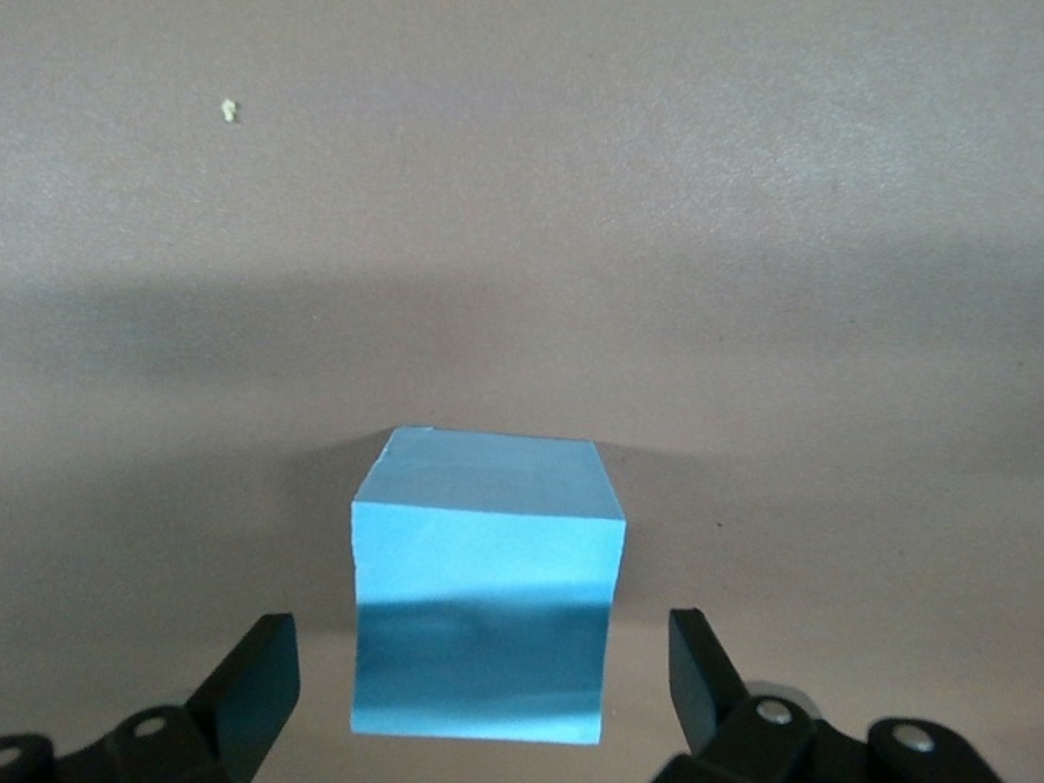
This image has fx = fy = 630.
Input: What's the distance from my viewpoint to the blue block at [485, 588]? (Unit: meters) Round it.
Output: 0.14 meters
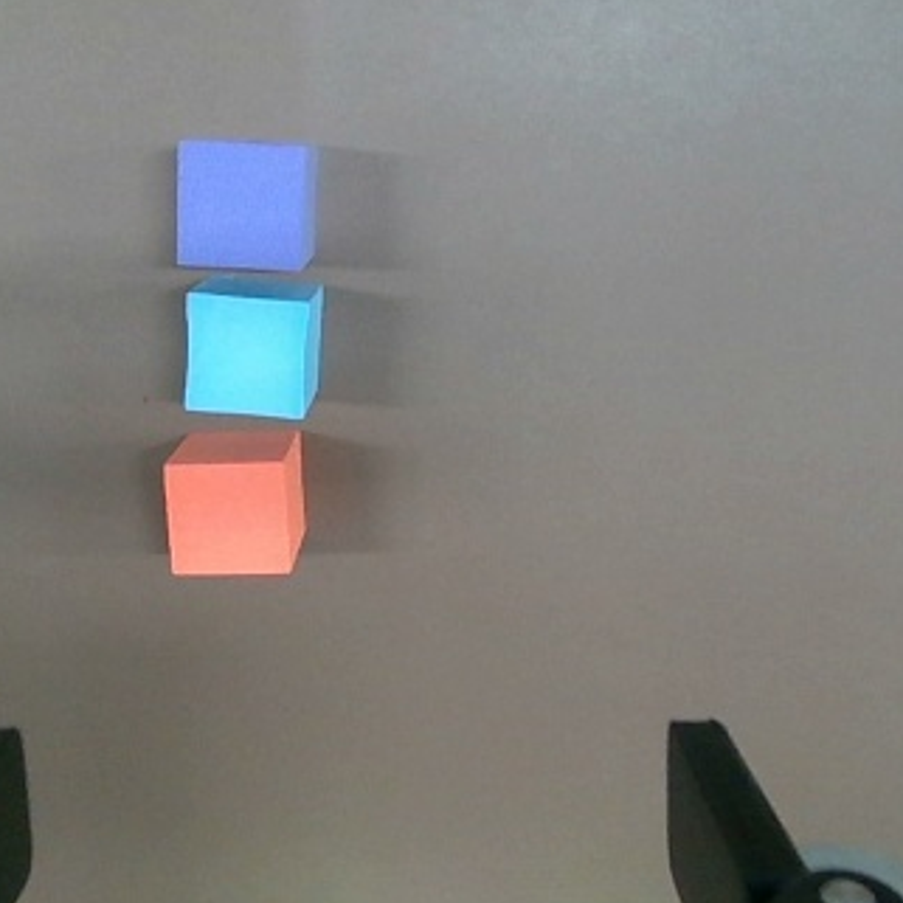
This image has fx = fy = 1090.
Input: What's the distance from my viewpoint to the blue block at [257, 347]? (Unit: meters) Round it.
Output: 0.54 meters
